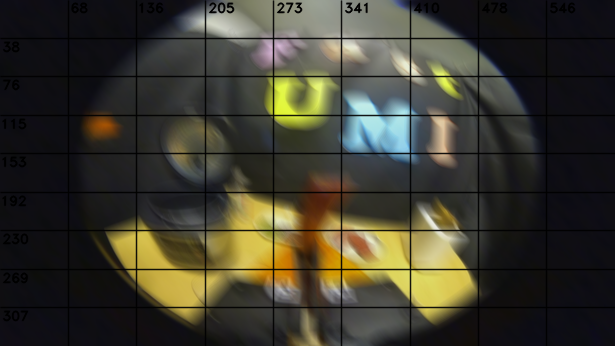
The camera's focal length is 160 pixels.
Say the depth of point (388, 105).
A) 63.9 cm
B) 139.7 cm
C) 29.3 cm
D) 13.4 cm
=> A) 63.9 cm
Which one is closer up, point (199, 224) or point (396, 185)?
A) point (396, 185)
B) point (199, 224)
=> B) point (199, 224)
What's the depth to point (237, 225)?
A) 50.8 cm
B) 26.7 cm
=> A) 50.8 cm
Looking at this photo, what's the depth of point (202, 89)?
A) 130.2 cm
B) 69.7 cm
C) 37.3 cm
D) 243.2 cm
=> B) 69.7 cm
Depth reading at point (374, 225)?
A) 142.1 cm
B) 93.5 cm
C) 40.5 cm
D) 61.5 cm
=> D) 61.5 cm
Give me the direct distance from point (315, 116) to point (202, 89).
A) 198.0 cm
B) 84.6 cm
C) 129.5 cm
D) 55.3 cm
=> B) 84.6 cm
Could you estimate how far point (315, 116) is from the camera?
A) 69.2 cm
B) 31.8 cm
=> A) 69.2 cm
